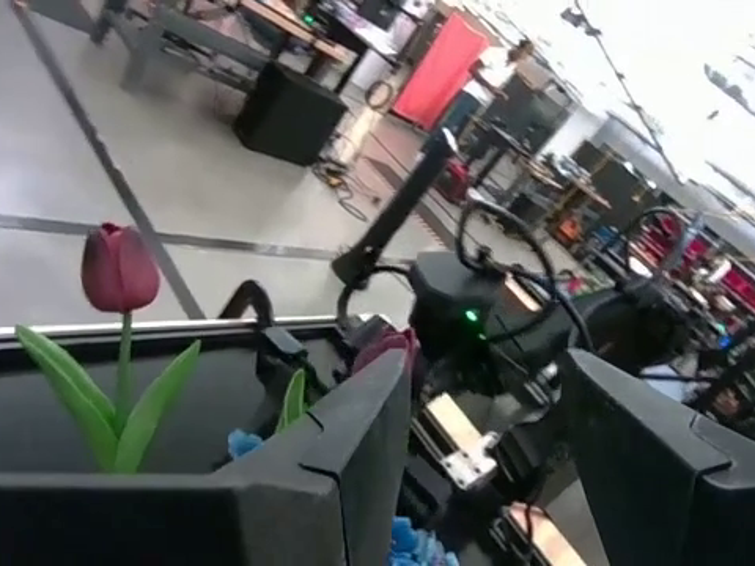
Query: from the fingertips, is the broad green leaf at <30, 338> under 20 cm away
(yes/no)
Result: no
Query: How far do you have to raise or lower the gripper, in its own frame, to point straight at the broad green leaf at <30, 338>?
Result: down 6.1 cm
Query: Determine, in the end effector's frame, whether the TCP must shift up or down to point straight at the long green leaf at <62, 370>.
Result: down
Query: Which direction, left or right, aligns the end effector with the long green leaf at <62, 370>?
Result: left
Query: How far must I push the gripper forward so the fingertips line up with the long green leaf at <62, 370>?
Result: 14.1 cm
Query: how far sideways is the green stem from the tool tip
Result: left 19.1 cm
